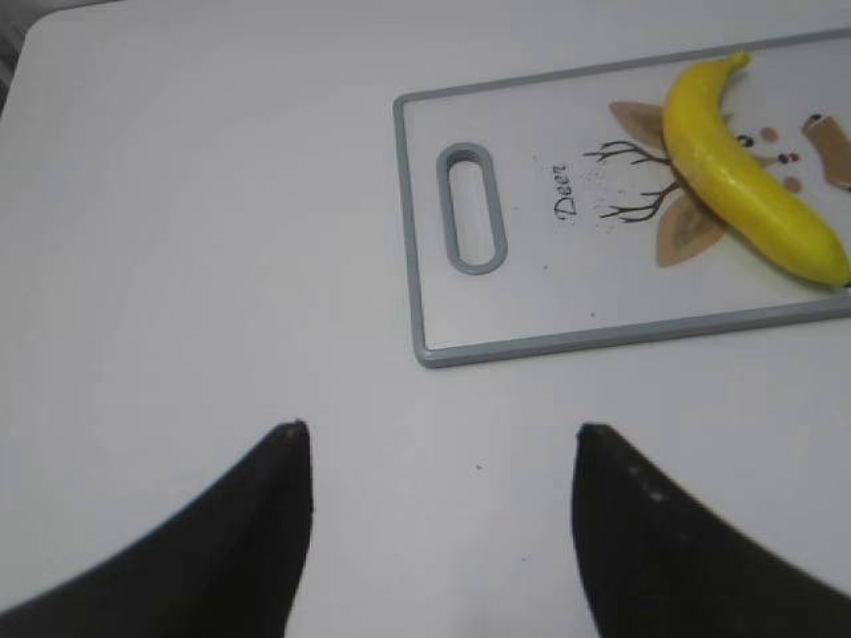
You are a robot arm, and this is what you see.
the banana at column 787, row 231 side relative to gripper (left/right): right
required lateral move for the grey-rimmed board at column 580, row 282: right
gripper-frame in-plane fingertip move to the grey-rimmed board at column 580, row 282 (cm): right: 9, down: 6
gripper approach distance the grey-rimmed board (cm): 29
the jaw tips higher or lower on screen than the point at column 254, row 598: higher
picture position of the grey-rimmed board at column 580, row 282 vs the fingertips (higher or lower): higher
